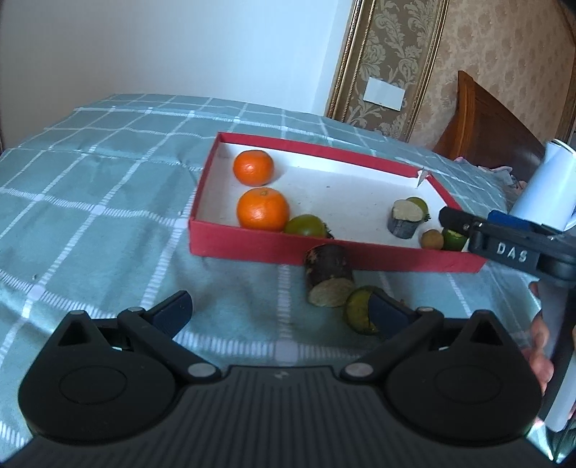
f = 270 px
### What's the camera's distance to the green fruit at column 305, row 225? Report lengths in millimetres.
199 mm

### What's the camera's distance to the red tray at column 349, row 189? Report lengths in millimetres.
328 mm

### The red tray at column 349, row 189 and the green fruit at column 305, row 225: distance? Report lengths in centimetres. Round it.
15 cm

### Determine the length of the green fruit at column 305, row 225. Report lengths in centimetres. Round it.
3 cm

